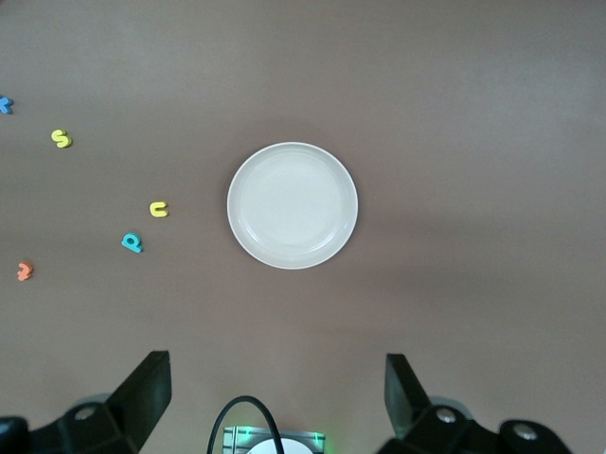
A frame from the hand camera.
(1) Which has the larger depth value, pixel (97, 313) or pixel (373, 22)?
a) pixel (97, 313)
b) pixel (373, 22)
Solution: a
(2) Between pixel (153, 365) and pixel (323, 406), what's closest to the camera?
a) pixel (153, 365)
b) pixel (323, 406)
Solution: a
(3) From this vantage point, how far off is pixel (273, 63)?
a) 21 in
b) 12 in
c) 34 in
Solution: a
